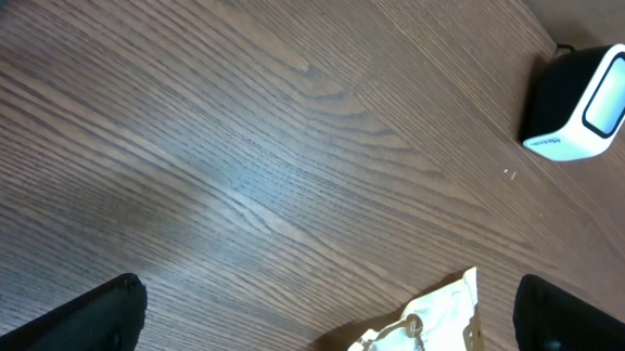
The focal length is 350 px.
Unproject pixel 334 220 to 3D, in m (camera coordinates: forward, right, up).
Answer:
(0.310, 0.020, -0.039)

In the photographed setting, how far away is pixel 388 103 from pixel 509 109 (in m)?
0.183

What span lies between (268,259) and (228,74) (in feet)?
0.483

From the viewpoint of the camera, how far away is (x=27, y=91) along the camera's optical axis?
214 millimetres

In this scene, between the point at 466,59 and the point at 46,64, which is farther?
the point at 466,59

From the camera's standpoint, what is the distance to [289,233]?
0.291 metres

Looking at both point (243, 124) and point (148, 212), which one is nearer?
point (148, 212)

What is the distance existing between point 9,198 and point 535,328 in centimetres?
26.7

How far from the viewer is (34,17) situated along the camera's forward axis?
0.215 m

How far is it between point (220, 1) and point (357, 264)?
0.245 metres

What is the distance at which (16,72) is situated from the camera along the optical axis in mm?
212

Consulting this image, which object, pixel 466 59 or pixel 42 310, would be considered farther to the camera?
pixel 466 59

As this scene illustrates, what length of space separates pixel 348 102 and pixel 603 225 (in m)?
0.488

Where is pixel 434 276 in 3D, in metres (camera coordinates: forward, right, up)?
(0.366, 0.128, -0.106)

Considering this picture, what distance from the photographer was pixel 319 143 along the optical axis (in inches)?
11.86

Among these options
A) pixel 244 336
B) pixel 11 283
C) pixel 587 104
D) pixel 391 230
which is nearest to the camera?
pixel 11 283

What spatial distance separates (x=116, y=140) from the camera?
0.773ft

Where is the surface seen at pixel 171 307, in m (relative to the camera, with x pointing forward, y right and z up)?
(0.253, -0.099, -0.093)

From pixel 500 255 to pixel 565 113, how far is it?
6.97 inches

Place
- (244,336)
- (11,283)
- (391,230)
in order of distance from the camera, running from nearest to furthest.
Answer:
(11,283) < (244,336) < (391,230)

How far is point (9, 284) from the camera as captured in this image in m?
0.214

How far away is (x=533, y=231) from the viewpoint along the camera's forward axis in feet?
1.445

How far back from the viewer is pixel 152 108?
9.62 inches
